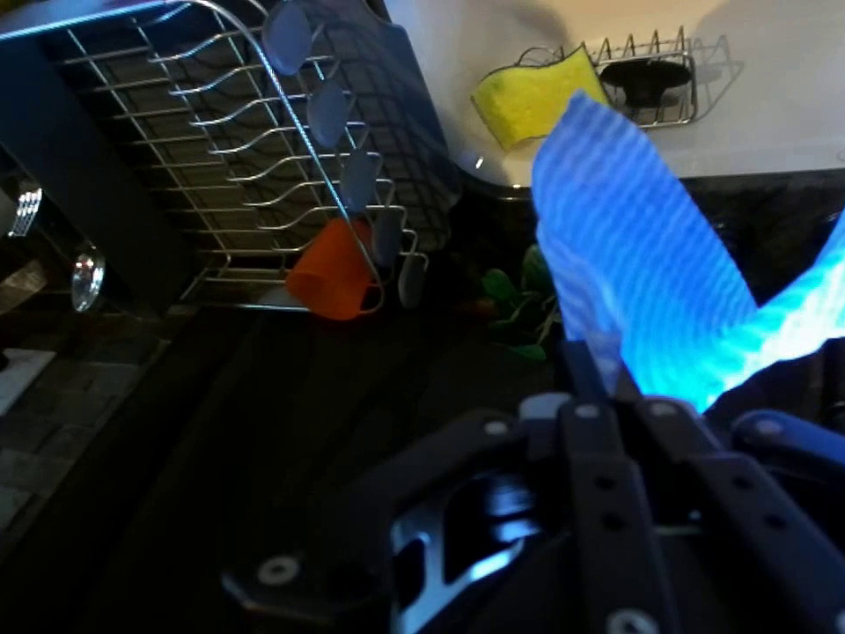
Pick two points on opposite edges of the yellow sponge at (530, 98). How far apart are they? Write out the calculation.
Physical size: about 11.9 cm
Endpoints: (483, 119), (594, 70)
Size in pixels = sqrt((594 - 483)^2 + (119 - 70)^2) = 121 px
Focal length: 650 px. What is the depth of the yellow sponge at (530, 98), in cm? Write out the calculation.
Distance from the camera = focal length * physical size / size in pixels = 650 * 11.9 / 121 = 63.9 cm
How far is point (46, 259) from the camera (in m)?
1.036
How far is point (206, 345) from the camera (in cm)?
73.4
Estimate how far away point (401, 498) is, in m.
0.100
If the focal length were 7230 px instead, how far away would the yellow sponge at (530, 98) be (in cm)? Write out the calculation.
Distance from the camera = focal length * physical size / size in pixels = 7230 * 11.9 / 121 = 711.0 cm
